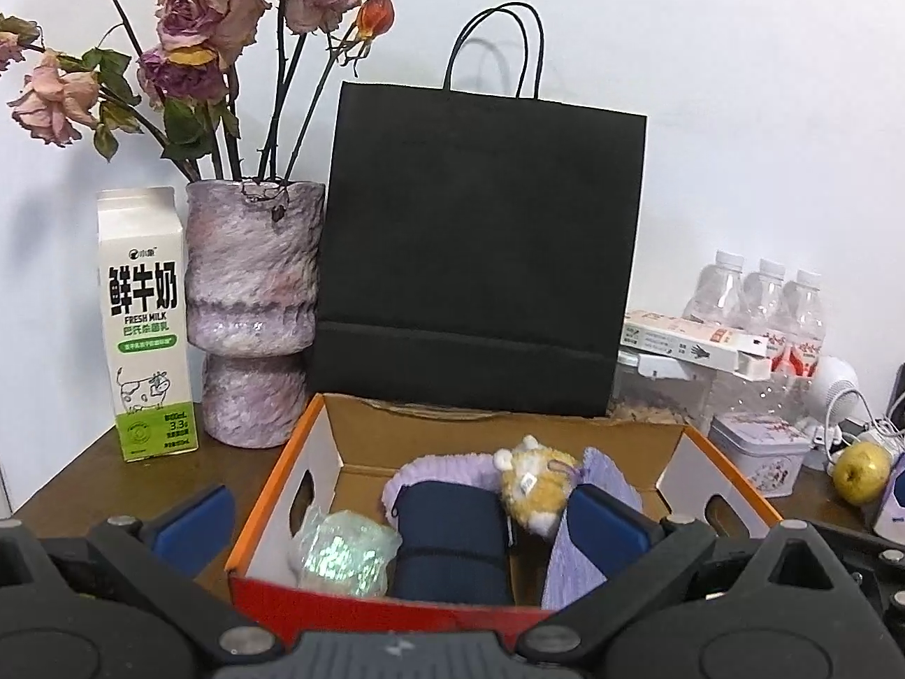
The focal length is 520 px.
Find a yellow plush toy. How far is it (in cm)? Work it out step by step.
Position in the image: (537, 475)
Edge pixels: (514, 518), (545, 446)
Size in the image = sqrt((545 - 514)**2 + (518 - 446)**2) = 78 px
True size ~ 4.8 cm
Distance = focal length * true size / size in the image = 520 * 4.8 / 78 = 32.0 cm
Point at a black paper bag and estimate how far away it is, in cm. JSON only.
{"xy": [475, 254], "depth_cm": 40.5}
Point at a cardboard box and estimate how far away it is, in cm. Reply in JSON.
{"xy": [347, 444], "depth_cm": 43.2}
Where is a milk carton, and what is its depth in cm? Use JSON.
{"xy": [142, 267], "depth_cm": 37.7}
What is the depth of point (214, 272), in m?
0.403
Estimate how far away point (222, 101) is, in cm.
33.6
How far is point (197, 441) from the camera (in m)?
0.464
